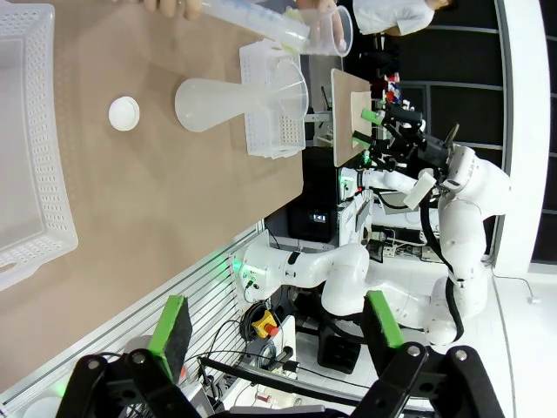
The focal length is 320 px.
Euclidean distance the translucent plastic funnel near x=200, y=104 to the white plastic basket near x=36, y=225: 13.0 inches.
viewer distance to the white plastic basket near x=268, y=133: 33.2 inches.
